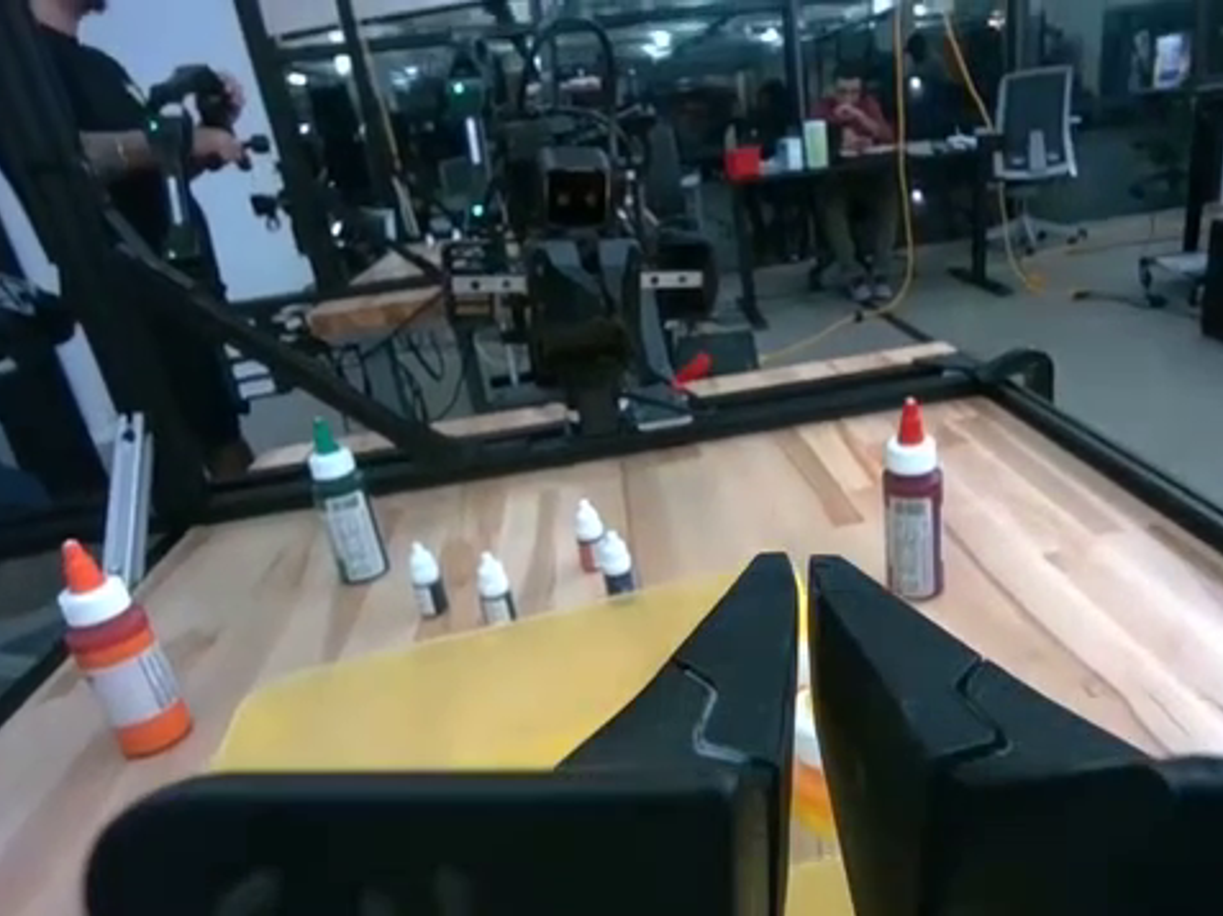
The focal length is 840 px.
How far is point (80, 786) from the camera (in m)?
0.421
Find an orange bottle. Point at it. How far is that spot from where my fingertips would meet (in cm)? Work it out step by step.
Where the fingertips would meet: at (817, 603), depth: about 10.9 cm
Orange bottle: at (114, 650), depth: about 41.5 cm
Forward = object depth - fingertip depth = 41.5 - 10.9 = 30.6 cm
Right of the fingertips: about -32.3 cm
Down from the fingertips: about 7.7 cm
Distance = sqrt(forward^2 + right^2 + down^2) = sqrt(30.6^2 + (-32.3)^2 + 7.7^2) = 45.2 cm
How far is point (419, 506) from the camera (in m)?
0.705
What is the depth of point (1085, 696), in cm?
40.5
